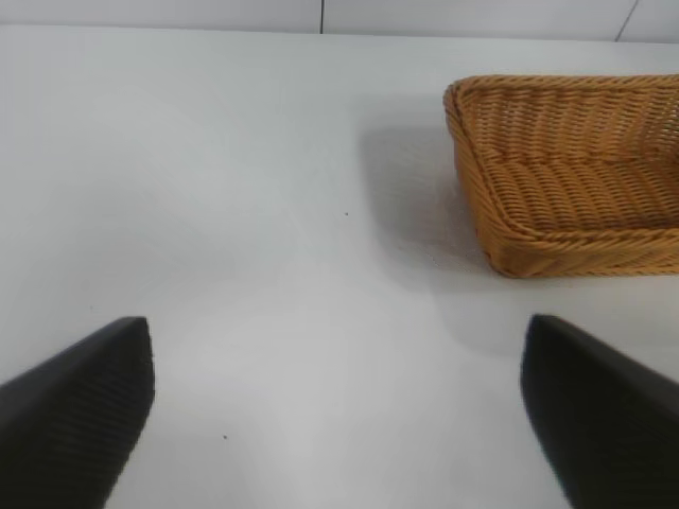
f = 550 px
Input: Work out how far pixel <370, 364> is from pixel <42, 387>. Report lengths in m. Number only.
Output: 0.332
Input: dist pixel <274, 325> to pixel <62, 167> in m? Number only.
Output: 0.256
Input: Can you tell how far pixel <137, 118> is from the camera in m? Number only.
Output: 0.549
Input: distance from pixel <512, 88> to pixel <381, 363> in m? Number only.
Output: 0.271
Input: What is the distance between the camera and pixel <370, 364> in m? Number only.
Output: 0.405
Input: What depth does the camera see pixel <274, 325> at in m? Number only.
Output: 0.418
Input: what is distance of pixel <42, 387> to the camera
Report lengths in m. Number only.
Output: 0.086
